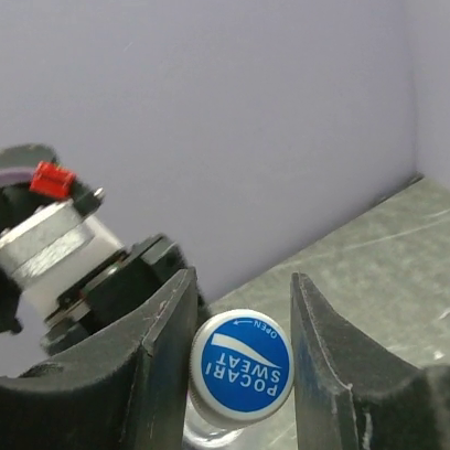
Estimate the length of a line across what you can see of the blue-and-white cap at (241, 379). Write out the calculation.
True size ≈ 3.1 cm
Opposite edges: (241, 309), (241, 427)
Size in pixels = 427 − 309 = 118 px
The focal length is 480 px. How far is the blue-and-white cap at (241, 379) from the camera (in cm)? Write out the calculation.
Distance from the camera = focal length × true size ÷ size in pixels = 480 × 3.1 ÷ 118 = 12.6 cm
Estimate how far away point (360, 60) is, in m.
0.814
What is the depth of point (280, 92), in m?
0.772
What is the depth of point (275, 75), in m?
0.754
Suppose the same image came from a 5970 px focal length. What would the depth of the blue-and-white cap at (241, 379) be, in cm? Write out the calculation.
Distance from the camera = focal length × true size ÷ size in pixels = 5970 × 3.1 ÷ 118 = 156.8 cm
